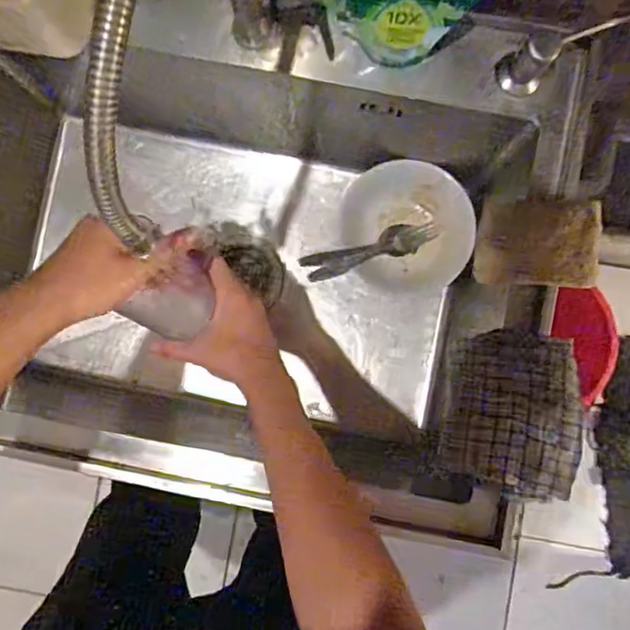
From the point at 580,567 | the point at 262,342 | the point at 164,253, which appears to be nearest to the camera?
the point at 164,253

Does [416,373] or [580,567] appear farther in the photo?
[580,567]

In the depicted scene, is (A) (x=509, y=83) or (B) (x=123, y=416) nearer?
(A) (x=509, y=83)

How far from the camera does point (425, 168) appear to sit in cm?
69.4

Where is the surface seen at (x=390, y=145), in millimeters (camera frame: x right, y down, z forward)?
(87, -194, 680)

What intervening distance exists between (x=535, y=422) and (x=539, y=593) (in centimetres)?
99.4

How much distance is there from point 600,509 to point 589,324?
487 millimetres

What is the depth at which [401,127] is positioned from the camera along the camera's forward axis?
65.7cm

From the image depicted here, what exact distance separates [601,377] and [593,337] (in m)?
0.070

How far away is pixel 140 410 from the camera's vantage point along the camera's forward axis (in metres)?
0.748

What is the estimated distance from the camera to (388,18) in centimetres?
48.4

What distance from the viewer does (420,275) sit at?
728 millimetres

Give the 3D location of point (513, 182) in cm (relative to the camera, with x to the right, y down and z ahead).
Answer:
(18.8, -12.6, 56.3)

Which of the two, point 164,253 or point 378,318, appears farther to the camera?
point 378,318

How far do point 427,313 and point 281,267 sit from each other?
190 mm

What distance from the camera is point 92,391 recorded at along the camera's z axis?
739mm

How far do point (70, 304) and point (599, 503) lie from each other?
1.225 meters

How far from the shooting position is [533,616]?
1299mm

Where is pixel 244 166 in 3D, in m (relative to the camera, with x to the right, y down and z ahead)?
(-0.089, -0.188, 0.754)

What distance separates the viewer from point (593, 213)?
19.39 inches

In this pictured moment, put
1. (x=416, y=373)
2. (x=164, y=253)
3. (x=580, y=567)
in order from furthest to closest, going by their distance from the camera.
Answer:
(x=580, y=567), (x=416, y=373), (x=164, y=253)

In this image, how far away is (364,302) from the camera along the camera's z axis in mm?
743

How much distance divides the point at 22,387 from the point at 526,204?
0.603 m
